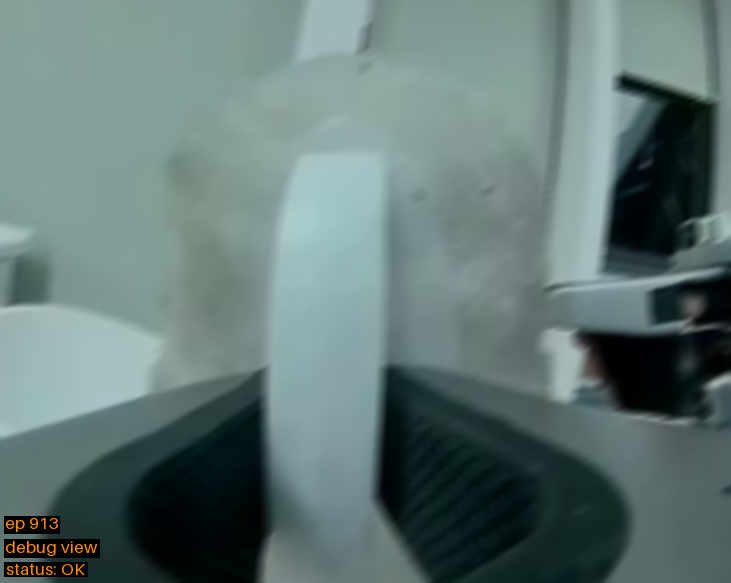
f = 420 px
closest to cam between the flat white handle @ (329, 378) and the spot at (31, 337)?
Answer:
flat white handle @ (329, 378)
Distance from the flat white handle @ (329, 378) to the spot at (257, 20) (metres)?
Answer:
1.55
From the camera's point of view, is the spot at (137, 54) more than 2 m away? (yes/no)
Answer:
no
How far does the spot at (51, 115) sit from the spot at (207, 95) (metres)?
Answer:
0.64
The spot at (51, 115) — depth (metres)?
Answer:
1.22
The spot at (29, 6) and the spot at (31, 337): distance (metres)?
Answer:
1.36
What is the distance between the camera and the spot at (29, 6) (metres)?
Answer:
1.11
